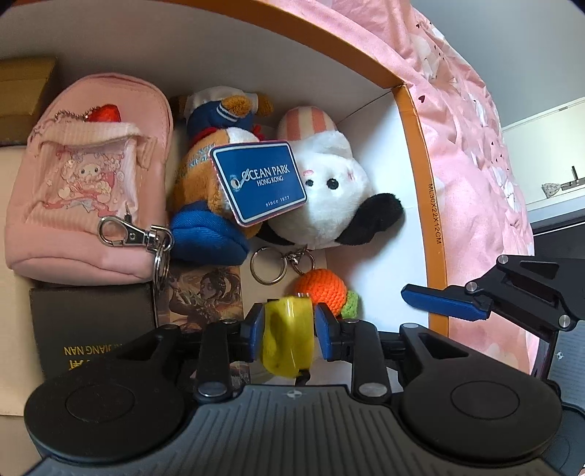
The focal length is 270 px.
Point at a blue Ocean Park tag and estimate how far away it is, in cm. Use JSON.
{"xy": [257, 181], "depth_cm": 12.9}
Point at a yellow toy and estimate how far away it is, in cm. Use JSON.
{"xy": [287, 336], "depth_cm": 13.3}
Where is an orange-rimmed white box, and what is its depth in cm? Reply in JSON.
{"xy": [417, 154], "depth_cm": 16.8}
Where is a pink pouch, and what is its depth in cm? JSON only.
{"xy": [87, 190], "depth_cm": 9.8}
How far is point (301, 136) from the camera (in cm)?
18.0
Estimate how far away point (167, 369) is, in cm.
7.0
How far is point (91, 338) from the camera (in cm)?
10.6
